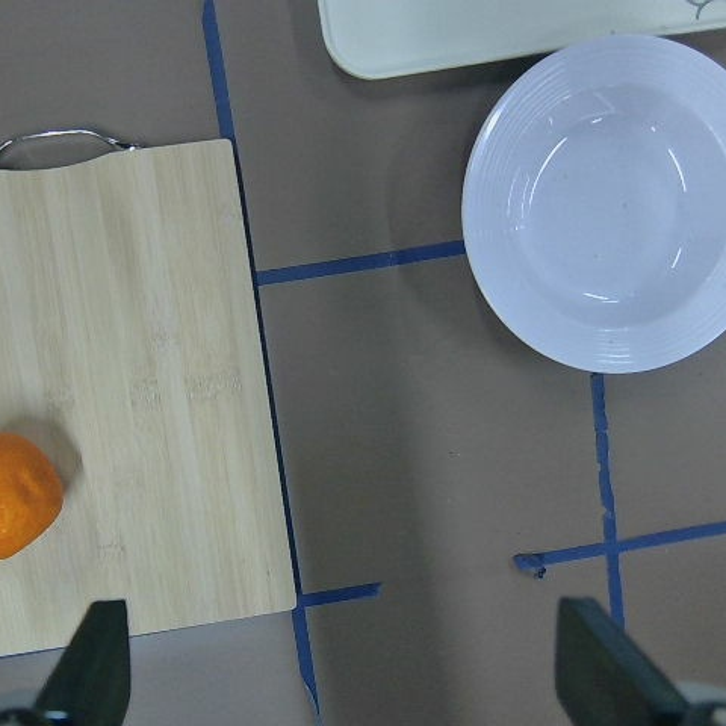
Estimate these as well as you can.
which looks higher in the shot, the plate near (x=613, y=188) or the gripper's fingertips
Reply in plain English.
The plate near (x=613, y=188) is higher in the shot.
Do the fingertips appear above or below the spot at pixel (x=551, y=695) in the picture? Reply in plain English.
The fingertips appear above the spot at pixel (x=551, y=695) in the picture.
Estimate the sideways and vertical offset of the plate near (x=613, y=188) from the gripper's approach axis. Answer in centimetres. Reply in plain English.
In the gripper's own frame, pointing the fingers straight at the plate near (x=613, y=188) calls for a shift of 21.7 cm right and 14.3 cm up.
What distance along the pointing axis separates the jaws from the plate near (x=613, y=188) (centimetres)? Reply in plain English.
The approach-axis offset between the TCP and the plate near (x=613, y=188) is 35.1 cm.
